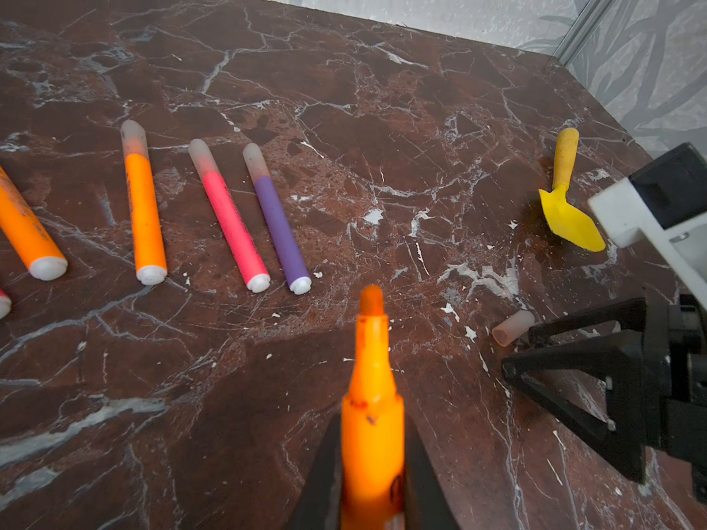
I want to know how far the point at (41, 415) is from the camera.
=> approximately 157 millimetres
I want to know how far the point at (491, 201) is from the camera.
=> approximately 318 millimetres
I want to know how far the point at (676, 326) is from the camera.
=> approximately 139 millimetres
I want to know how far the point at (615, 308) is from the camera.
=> approximately 188 millimetres
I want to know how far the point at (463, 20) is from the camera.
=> approximately 551 millimetres
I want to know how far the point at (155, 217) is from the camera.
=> approximately 212 millimetres
